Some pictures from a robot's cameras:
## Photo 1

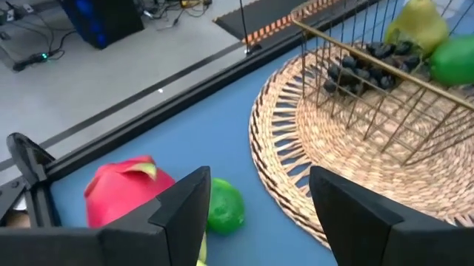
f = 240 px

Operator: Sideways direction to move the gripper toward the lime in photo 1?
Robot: right
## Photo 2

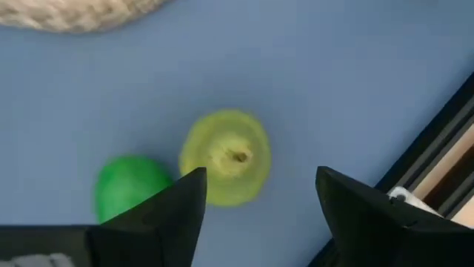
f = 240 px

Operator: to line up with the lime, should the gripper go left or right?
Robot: left
